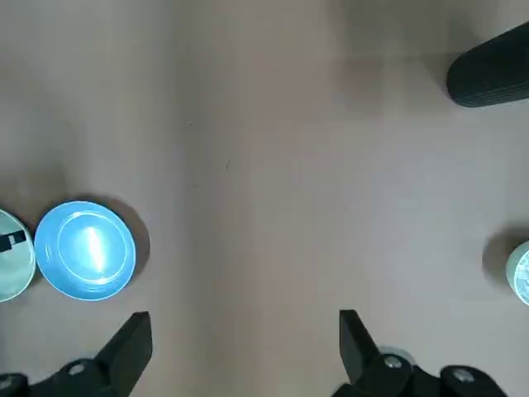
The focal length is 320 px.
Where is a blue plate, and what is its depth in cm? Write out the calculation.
Position in the image: (85, 248)
Opposite edges: (35, 251), (135, 251)
Span in the image = 135 - 35 = 100 px
Physical span: about 19.3 cm
Distance from the camera = focal length * physical span / span in the image = 320 * 19.3 / 100 = 61.8 cm
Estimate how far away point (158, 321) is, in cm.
65.4
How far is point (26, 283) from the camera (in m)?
0.635
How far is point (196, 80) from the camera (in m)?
0.570
